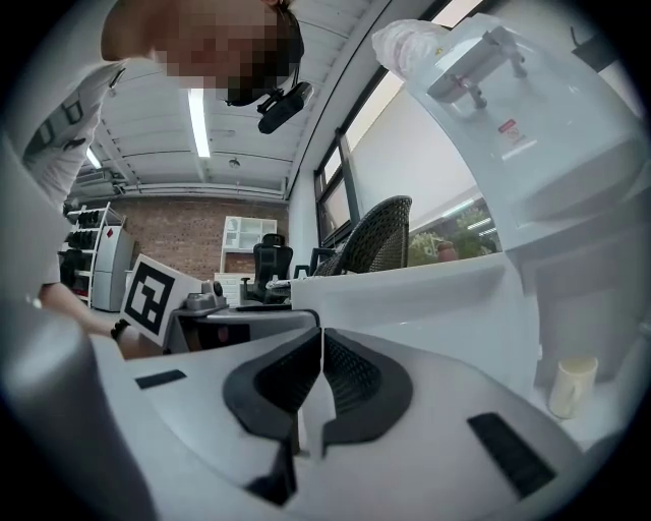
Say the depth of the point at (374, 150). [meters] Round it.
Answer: 1.31 meters.
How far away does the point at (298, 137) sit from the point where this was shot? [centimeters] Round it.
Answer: 222 centimeters.
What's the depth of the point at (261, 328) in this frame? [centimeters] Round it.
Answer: 11 centimeters.
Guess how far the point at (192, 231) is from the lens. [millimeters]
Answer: 2547 millimeters.
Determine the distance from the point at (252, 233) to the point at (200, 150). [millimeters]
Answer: 1712 millimeters.
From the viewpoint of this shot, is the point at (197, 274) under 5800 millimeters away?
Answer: Yes.
